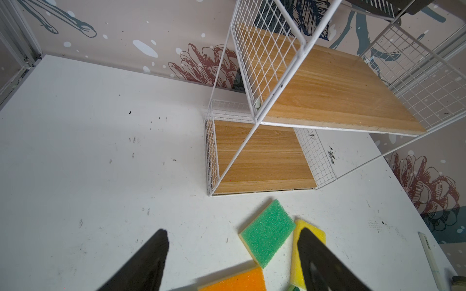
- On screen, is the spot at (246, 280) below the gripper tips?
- Yes.
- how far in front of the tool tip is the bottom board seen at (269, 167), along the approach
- 29.4 cm.
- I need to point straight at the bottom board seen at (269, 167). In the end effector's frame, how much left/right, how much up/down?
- 10.3 cm right, 16.1 cm down.
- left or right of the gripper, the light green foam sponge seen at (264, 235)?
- Right.
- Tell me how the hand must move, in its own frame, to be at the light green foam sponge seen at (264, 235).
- 6.9 cm right, 22.0 cm down, 15.5 cm forward.
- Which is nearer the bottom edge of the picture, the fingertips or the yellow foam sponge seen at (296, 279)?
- The yellow foam sponge seen at (296, 279).
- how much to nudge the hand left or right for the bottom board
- 10.3 cm right.
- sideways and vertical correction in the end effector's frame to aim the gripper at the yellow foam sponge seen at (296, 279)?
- 12.6 cm right, 27.3 cm down.
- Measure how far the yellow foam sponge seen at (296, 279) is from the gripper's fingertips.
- 31.9 cm.
